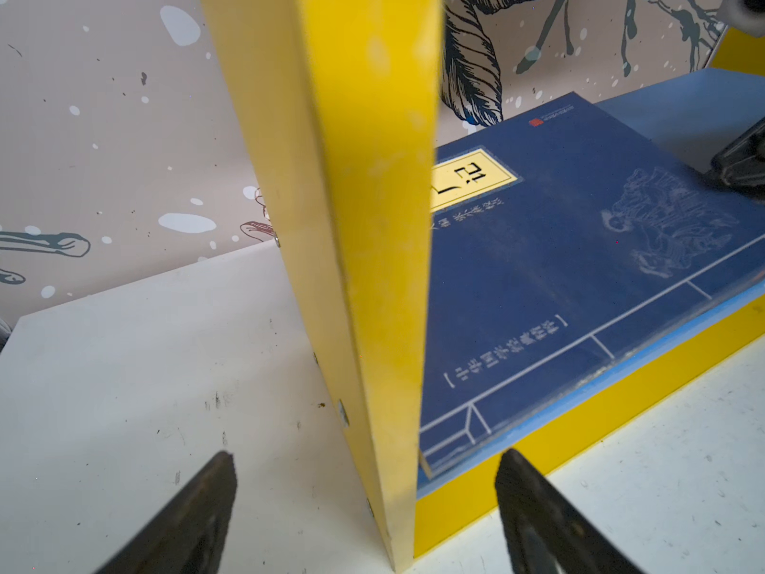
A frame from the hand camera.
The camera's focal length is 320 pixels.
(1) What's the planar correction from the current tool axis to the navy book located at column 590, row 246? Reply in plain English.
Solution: Aligning the claw with the navy book located at column 590, row 246 in the gripper's frame takes 3.8 in right and 1.5 in up.
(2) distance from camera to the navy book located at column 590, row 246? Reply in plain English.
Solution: The camera is separated from the navy book located at column 590, row 246 by 5.3 in.
